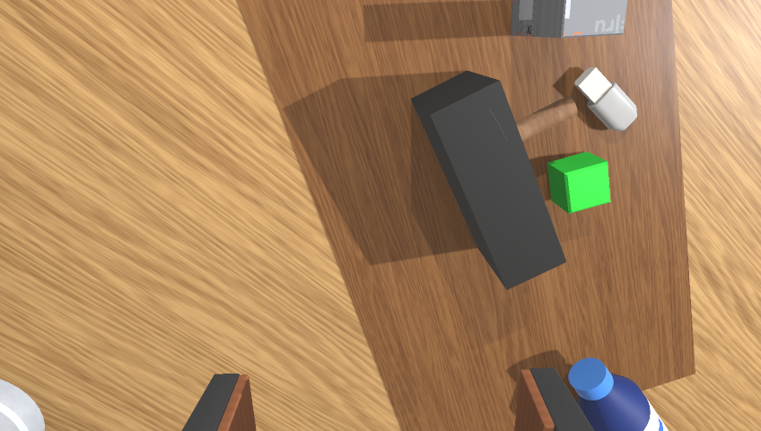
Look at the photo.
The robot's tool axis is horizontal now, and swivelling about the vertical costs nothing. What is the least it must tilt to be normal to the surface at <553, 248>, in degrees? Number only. 90
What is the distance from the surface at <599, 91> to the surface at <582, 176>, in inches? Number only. 2.2
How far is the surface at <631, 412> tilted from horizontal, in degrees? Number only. 37
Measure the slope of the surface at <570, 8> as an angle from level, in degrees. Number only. 1
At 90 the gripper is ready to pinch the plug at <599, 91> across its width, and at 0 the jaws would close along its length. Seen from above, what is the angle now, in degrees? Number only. 42
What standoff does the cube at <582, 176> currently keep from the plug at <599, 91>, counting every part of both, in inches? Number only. 0.8
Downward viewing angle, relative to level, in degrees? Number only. 68
